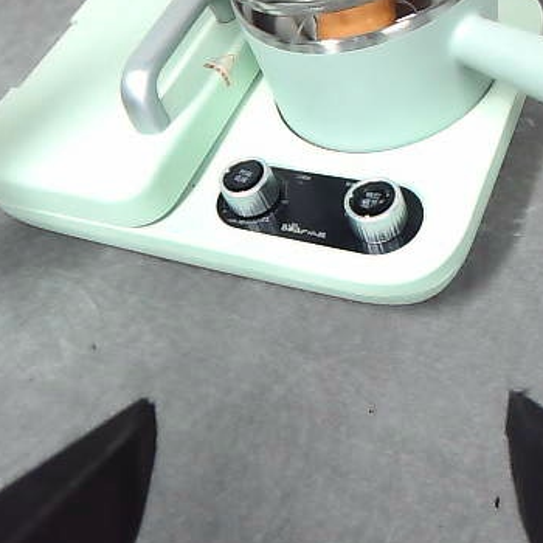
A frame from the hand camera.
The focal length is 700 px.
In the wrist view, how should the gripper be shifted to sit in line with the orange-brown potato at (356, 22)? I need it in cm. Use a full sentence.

Before approaching the orange-brown potato at (356, 22), the arm must first move 1.5 cm to the right and 5.1 cm up.

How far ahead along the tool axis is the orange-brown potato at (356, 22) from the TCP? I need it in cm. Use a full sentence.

Along the tool axis, the orange-brown potato at (356, 22) sits beyond the tool tip by 28.5 cm.

